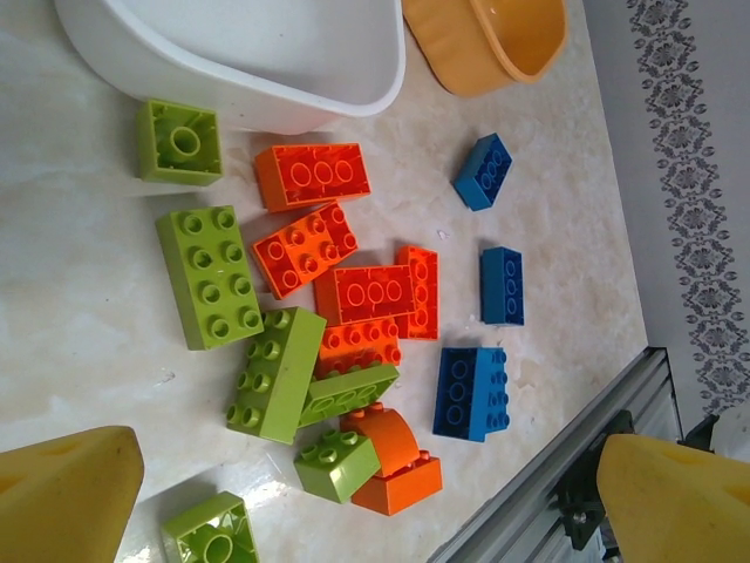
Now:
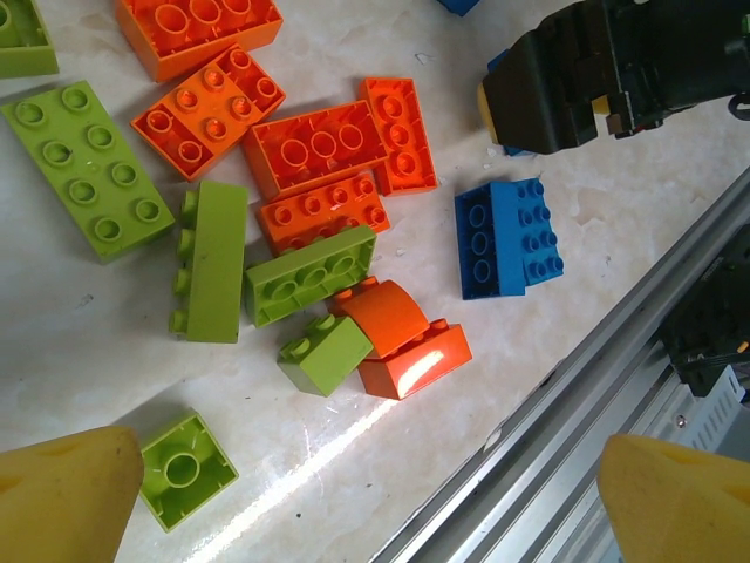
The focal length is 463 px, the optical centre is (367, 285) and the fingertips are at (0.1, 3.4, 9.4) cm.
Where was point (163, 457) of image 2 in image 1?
[208, 536]
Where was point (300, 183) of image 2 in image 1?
[356, 320]
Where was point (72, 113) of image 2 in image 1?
[219, 229]
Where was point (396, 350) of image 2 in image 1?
[394, 472]
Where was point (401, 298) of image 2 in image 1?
[402, 428]
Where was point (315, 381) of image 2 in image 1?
[337, 489]
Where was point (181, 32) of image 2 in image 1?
[304, 185]
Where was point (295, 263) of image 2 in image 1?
[343, 386]
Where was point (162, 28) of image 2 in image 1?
[293, 180]
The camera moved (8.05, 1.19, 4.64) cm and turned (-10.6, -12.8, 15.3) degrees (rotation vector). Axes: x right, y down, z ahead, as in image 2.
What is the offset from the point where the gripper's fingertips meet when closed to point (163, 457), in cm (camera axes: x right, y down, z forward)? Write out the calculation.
Same point in image 1: (208, 536)
Lens distortion: small
With the camera's turn undone = (208, 536) rotated by (10.6, 12.8, -15.3) degrees = (376, 444)
Shift in x = 376 − 163 = 213 px
Pixels from centre = 376 − 367 = 9 px
Depth = (focal length × move right − pixels from centre × move ahead) ÷ shift = (463 × 8.05 − 9 × 4.64) ÷ 213 = (3727.15 − 41.76) ÷ 213 = 3685.39 ÷ 213 = 17.3 cm
Right of the camera = (x − centre x) × depth ÷ focal length = (163 − 367) × 17.3 ÷ 463 = -7.6 cm
Down from the camera = (y − centre y) × depth ÷ focal length = (457 − 285) × 17.3 ÷ 463 = 6.4 cm
Offset = (right, down, depth) − fingertips = (-7.6, 6.4, 17.3) − (0.1, 3.4, 9.4) = (-7.7, 3.0, 7.9) cm
Is that point where the fingertips would close? no
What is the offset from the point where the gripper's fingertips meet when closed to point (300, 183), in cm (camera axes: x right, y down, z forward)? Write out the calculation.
Same point in image 1: (356, 320)
Lens distortion: small
With the camera's turn undone = (356, 320) rotated by (10.6, 12.8, -15.3) degrees = (458, 222)
Shift in x = 458 − 300 = 158 px
Pixels from centre = 458 − 367 = 91 px
Depth = (focal length × move right − pixels from centre × move ahead) ÷ shift = (463 × 8.05 − 91 × 4.64) ÷ 158 = (3727.15 − 422.24) ÷ 158 = 3304.91 ÷ 158 = 20.9 cm
Right of the camera = (x − centre x) × depth ÷ focal length = (300 − 367) × 20.9 ÷ 463 = -3.0 cm
Down from the camera = (y − centre y) × depth ÷ focal length = (183 − 285) × 20.9 ÷ 463 = -4.6 cm
Offset = (right, down, depth) − fingertips = (-3.0, -4.6, 20.9) − (0.1, 3.4, 9.4) = (-3.1, -8.0, 11.5) cm
Is that point where the fingertips would close? no
